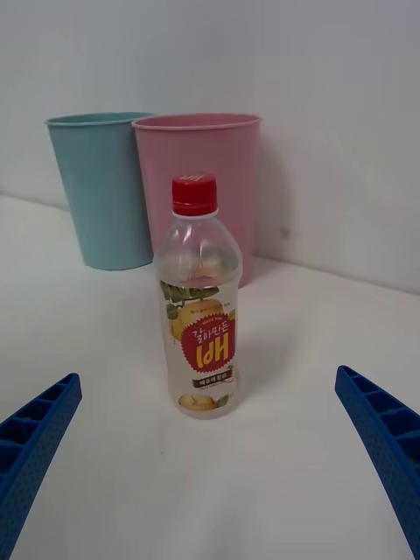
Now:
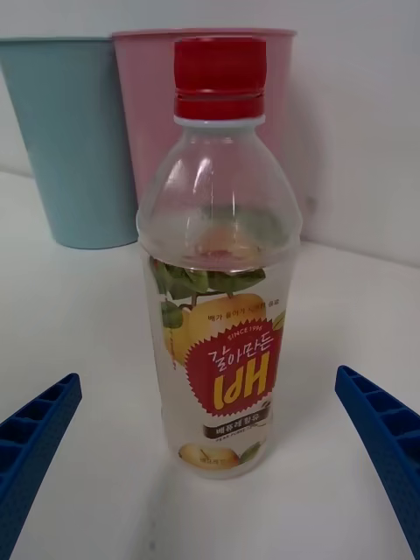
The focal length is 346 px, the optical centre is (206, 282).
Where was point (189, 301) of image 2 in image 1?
[181, 303]
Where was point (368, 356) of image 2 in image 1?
[314, 346]
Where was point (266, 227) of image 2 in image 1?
[219, 265]
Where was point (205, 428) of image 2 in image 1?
[193, 381]
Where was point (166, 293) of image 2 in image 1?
[169, 299]
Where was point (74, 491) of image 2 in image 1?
[113, 425]
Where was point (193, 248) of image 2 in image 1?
[182, 276]
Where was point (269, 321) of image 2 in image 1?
[226, 314]
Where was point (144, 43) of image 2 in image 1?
[156, 134]
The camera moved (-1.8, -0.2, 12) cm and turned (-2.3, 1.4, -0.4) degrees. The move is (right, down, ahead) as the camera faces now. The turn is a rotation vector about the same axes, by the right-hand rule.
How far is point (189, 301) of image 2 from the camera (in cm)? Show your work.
Same point in image 1: (181, 303)
Lens distortion: small
Without the rotation = (181, 303) rotated by (2.3, -1.4, 0.4) degrees = (172, 289)
Shift in x = 172 - 189 = -17 px
Pixels from centre = 172 - 206 = -34 px
Depth = (focal length · move right - pixels from centre · move ahead) / shift = (346 · (-1.8) - (-34) · 12) / (-17) = (-622.8 - (-408)) / (-17) = -214.8 / (-17) = 12.6 cm
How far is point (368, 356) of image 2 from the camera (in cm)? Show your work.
Same point in image 1: (314, 346)
Lens distortion: small
Without the rotation = (314, 346) rotated by (2.3, -1.4, 0.4) degrees = (304, 332)
Shift in x = 304 - 368 = -64 px
Pixels from centre = 304 - 206 = 98 px
Depth = (focal length · move right - pixels from centre · move ahead) / shift = (346 · (-1.8) - 98 · 12) / (-64) = (-622.8 - 1176) / (-64) = -1798.8 / (-64) = 28.1 cm
